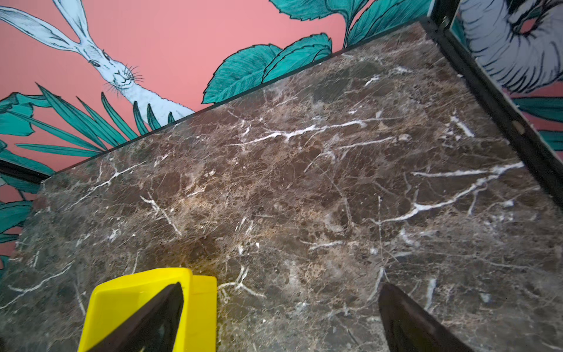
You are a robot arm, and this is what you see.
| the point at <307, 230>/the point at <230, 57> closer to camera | the point at <307, 230> |
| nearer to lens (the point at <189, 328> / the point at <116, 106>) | the point at <189, 328> |
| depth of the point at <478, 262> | 8.6 in |
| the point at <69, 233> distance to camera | 19.3 in |
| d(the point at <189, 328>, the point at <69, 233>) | 19.1 in |
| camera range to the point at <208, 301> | 11.2 in |
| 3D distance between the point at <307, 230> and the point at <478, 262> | 7.7 in |
